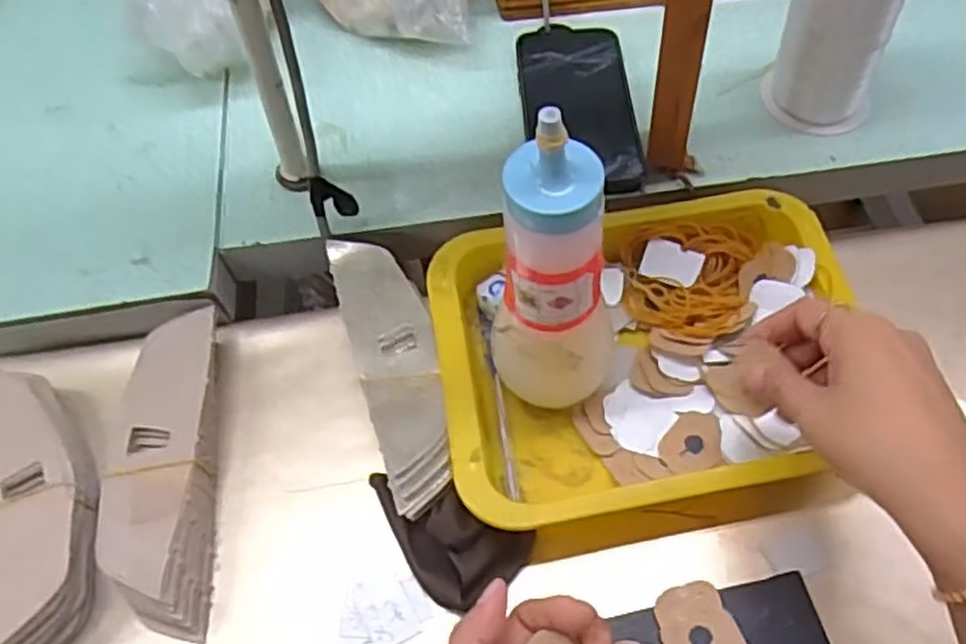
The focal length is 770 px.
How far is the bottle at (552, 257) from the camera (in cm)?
39.7
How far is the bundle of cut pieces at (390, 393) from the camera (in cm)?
47.4
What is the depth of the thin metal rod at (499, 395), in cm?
47.7
